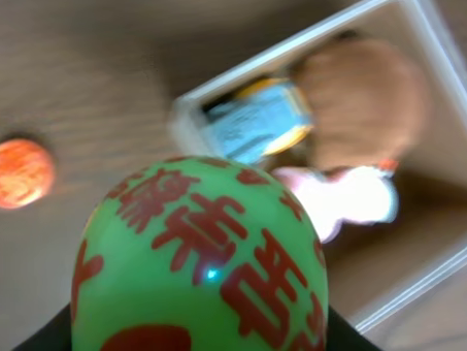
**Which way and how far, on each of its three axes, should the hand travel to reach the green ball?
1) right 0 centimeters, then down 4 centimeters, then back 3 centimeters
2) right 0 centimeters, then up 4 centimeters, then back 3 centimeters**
2

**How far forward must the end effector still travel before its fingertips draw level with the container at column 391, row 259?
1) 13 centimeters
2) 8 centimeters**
1

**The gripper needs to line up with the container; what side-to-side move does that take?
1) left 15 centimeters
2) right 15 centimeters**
2

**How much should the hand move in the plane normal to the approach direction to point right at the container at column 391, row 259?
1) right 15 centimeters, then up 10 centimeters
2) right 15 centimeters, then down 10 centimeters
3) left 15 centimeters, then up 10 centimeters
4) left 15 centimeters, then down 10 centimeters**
2

